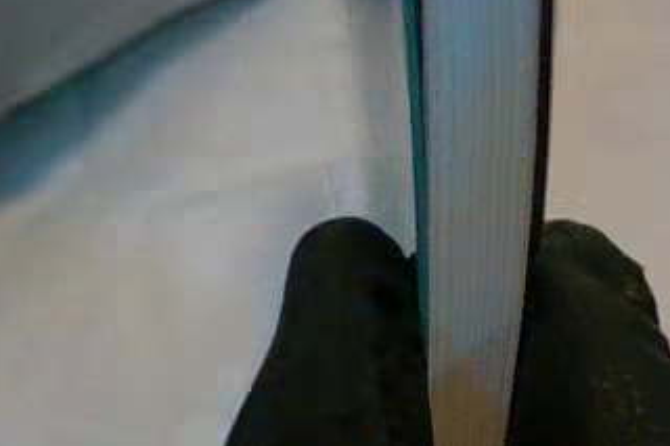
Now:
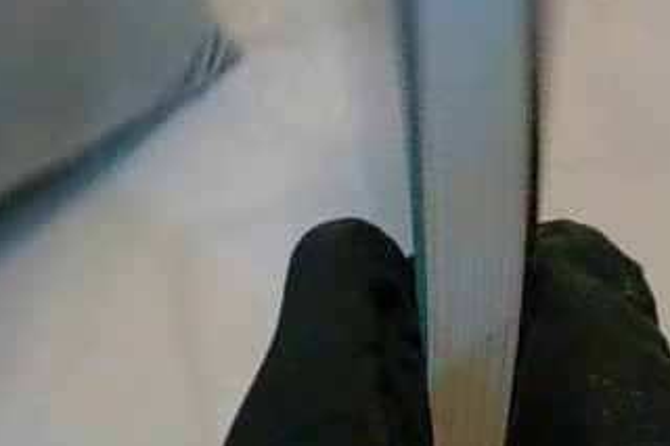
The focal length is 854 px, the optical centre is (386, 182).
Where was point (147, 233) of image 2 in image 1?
[288, 61]
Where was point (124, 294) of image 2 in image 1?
[279, 96]
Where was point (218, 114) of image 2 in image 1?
out of view
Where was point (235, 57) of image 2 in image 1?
out of view
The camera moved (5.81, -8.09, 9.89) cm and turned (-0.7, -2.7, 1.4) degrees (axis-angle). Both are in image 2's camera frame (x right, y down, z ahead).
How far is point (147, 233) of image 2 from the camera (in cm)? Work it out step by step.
In image 1: (288, 61)
Lens distortion: small
With the camera's turn undone = (288, 61) rotated by (0.7, 2.7, -1.4) degrees = (325, 53)
Parallax in y = 53 - 233 = -180 px
Pixels from centre = 53 - 182 = -129 px
Depth = (focal length * move down - pixels from centre * move ahead) / parallax = (854 * (-8.09) - (-129) * 9.89) / (-180) = (-6908.86 - (-1275.81)) / (-180) = -5633.05 / (-180) = 31.3 cm
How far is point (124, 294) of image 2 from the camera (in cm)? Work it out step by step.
In image 1: (279, 96)
Lens distortion: small
With the camera's turn undone = (279, 96) rotated by (0.7, 2.7, -1.4) degrees = (317, 88)
Parallax in y = 88 - 294 = -206 px
Pixels from centre = 88 - 182 = -94 px
Depth = (focal length * move down - pixels from centre * move ahead) / parallax = (854 * (-8.09) - (-94) * 9.89) / (-206) = (-6908.86 - (-929.66)) / (-206) = -5979.2 / (-206) = 29.0 cm
